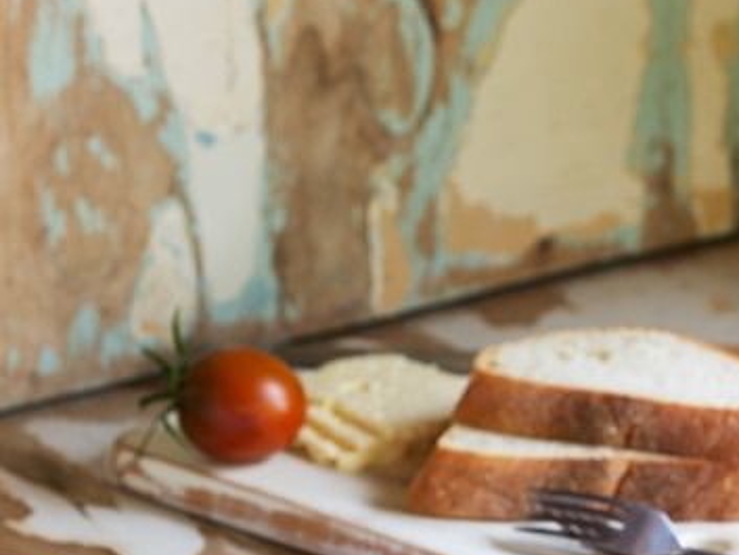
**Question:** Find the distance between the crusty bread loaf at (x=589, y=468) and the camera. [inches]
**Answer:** 44.4 inches.

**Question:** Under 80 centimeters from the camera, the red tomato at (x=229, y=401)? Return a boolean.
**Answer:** False

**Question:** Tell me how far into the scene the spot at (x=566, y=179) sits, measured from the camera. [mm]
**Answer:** 1526 millimeters.

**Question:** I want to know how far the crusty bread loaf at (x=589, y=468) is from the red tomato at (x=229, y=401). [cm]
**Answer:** 14.9 centimeters.

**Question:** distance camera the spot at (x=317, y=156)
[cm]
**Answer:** 138.9 centimeters.

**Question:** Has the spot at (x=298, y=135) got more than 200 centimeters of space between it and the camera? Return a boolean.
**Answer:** False

